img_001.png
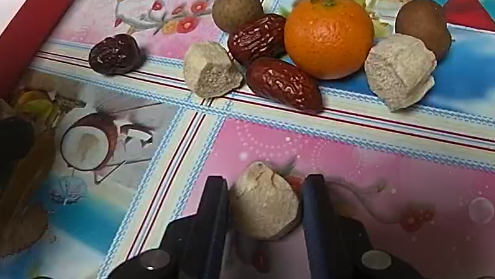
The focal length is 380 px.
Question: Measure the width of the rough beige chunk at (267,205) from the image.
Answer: 2.4 cm.

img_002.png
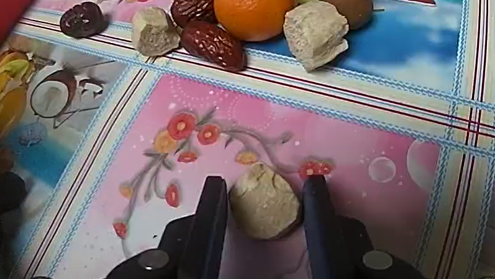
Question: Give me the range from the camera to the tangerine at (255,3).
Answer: 15.1 cm.

